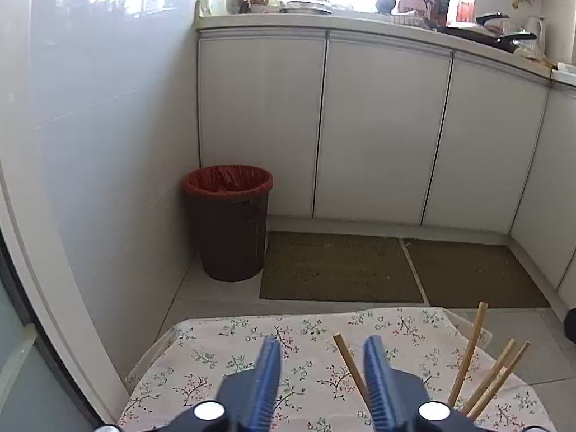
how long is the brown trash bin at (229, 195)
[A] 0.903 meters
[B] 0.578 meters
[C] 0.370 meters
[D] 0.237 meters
C
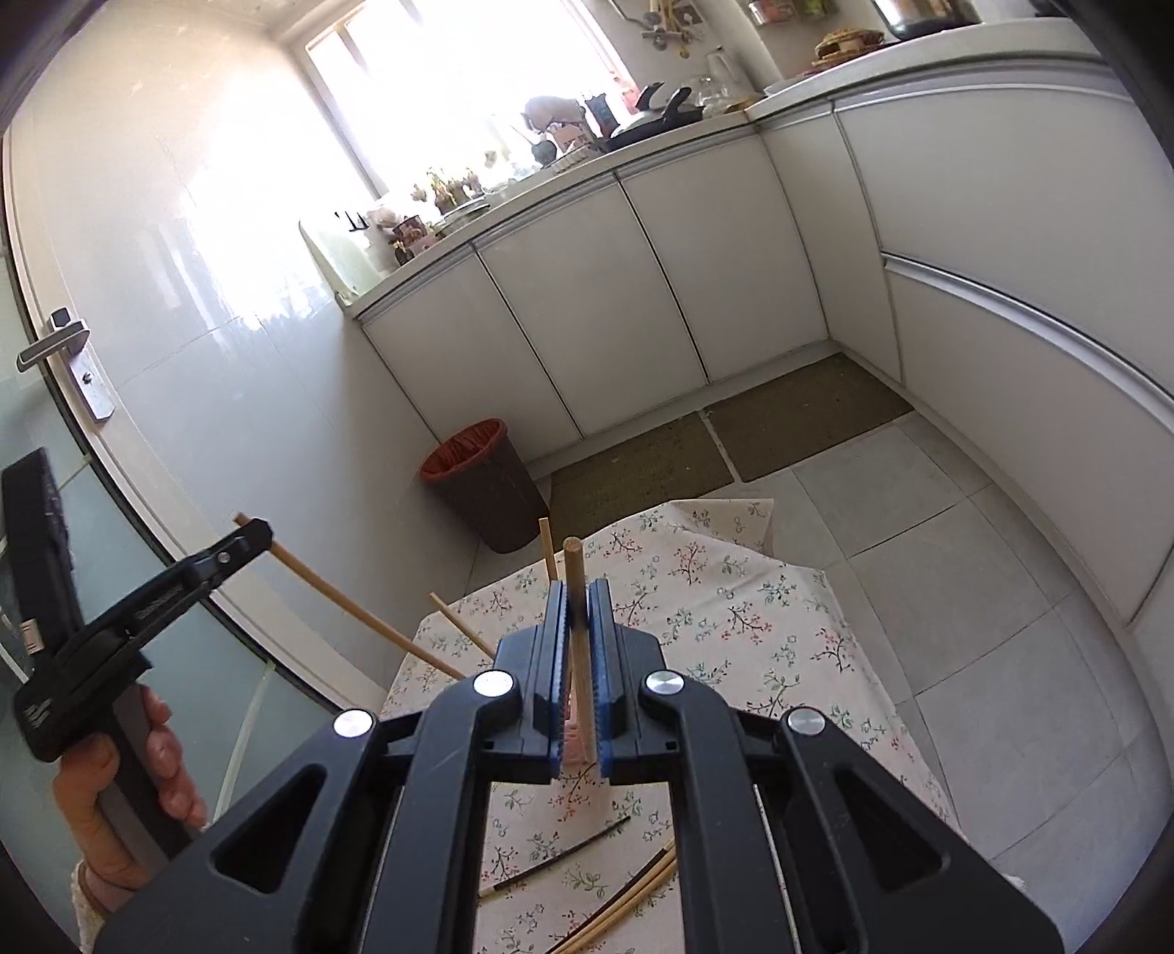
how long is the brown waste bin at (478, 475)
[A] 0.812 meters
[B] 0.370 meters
B
